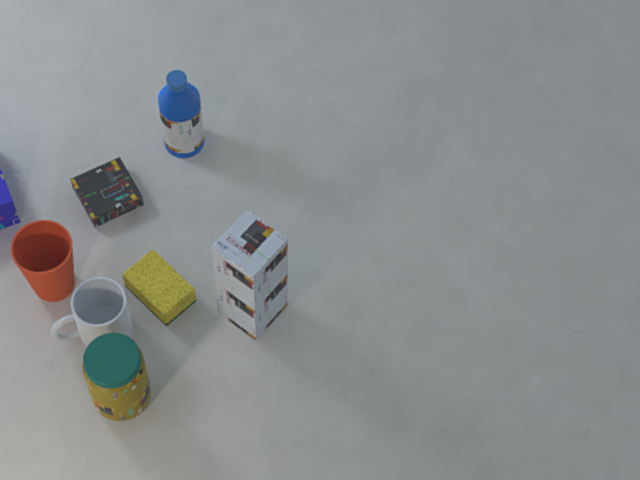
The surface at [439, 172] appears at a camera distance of 6.6 feet.
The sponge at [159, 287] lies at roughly 6.1 feet from the camera.
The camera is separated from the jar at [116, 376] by 5.6 feet.
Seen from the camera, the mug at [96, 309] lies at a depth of 6.2 feet.
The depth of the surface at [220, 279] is 5.8 feet.
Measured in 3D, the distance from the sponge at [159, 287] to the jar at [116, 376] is 0.7 feet.
